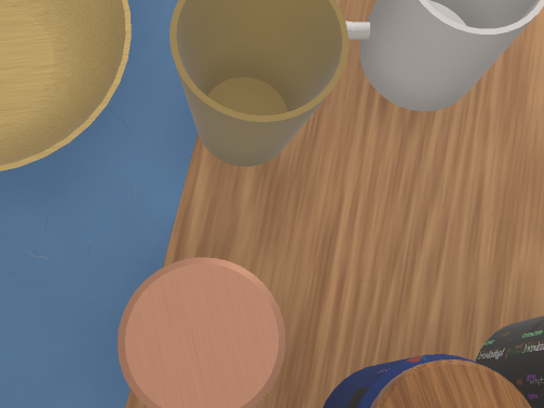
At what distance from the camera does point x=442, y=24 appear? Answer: Along the camera's viewing axis, point x=442, y=24 is 15.3 inches out.
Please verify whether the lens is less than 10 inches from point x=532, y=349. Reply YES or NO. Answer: NO
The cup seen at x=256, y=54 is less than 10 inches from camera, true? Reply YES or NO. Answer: NO
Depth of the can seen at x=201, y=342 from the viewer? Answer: Looking through the camera, the can seen at x=201, y=342 is about 16.1 inches away.
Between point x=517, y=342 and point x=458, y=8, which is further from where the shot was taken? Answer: In this photo, of point x=458, y=8 and point x=517, y=342, the more distant one is point x=458, y=8.
